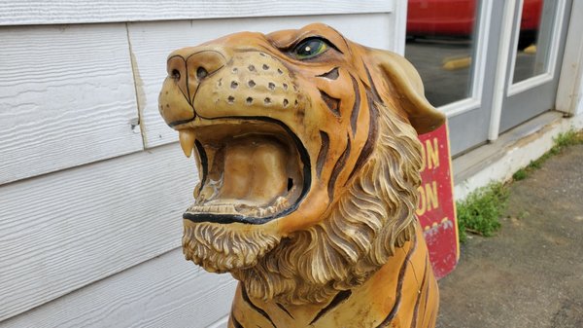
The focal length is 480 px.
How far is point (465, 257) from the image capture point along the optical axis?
8.79ft

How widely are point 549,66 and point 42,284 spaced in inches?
182

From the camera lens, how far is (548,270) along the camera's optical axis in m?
2.54

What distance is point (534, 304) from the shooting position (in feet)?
7.45

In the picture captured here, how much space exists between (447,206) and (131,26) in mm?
1596

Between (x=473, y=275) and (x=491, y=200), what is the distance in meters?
0.85

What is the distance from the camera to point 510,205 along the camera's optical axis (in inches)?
130

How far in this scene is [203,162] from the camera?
82 cm

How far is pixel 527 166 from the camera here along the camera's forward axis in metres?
3.93

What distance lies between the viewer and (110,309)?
1368mm

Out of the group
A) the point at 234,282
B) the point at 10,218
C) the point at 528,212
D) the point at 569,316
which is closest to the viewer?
the point at 10,218

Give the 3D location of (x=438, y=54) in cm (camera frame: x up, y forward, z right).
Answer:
(73, 324, 99)

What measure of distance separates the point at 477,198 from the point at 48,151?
2761 millimetres

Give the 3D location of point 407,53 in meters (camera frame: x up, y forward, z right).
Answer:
(0.67, 2.90, 0.70)

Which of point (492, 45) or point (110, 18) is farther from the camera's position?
point (492, 45)

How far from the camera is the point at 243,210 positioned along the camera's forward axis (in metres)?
0.73

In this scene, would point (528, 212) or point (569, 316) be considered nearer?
point (569, 316)

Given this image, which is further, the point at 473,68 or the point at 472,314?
the point at 473,68

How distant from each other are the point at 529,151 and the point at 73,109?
368 centimetres

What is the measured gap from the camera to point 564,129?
177 inches

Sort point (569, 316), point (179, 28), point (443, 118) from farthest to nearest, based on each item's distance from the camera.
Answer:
point (569, 316) > point (179, 28) > point (443, 118)

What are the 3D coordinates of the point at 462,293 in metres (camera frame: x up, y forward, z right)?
(-0.63, 2.36, 0.84)

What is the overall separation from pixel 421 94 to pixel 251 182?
38 centimetres
